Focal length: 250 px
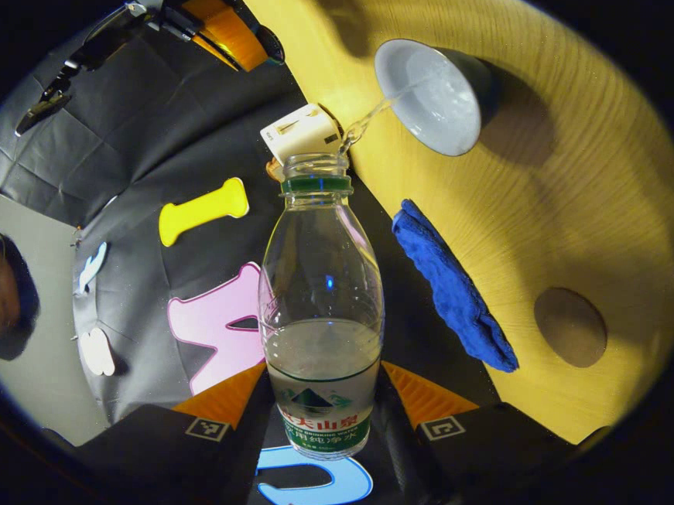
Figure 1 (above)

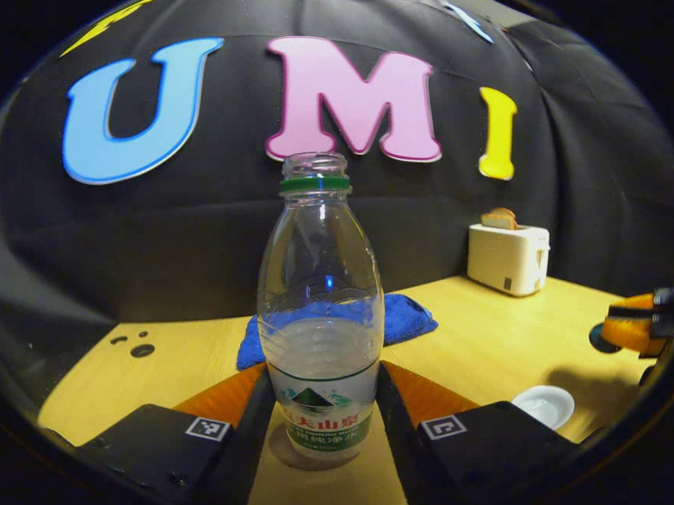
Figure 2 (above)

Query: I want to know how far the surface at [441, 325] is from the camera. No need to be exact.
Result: approximately 37 cm
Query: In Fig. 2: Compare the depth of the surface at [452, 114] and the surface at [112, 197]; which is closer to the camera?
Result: the surface at [112, 197]
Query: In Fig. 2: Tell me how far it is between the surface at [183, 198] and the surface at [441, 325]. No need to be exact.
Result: approximately 49 cm
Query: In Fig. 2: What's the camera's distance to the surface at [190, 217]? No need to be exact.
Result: approximately 36 cm
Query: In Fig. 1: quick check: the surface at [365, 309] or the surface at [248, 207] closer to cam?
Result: the surface at [365, 309]
